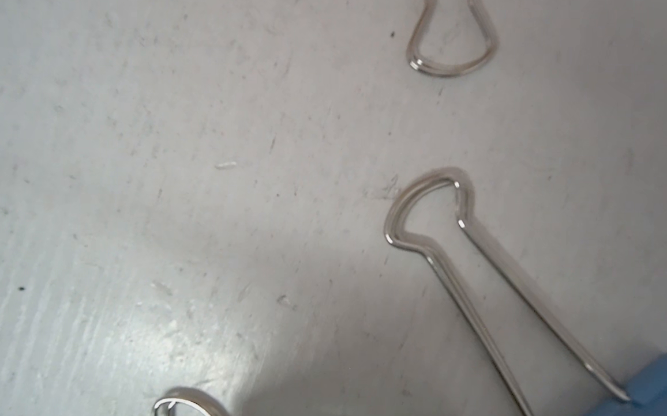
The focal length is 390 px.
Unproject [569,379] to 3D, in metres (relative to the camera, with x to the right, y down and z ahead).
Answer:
(0.054, 0.037, 0.094)

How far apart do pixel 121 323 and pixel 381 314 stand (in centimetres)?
6.5

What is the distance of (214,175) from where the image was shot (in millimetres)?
93

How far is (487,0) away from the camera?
9.3 centimetres

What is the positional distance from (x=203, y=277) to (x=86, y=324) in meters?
0.033

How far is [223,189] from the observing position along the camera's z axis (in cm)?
9.3

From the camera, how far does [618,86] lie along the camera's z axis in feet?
0.307

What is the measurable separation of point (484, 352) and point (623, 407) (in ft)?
0.106

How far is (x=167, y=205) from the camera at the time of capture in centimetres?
9.3

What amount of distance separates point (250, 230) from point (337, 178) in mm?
24

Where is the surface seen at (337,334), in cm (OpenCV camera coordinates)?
(0.1, 2.9, 9.4)

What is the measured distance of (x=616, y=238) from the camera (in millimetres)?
94

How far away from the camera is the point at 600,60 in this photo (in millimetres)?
94

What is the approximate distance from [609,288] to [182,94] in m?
0.109

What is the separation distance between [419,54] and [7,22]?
10.3 centimetres

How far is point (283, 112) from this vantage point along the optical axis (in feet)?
0.306

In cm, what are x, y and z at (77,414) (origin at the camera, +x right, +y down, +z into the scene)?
(-6.7, 5.0, 9.4)

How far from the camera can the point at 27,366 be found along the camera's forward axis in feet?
0.307
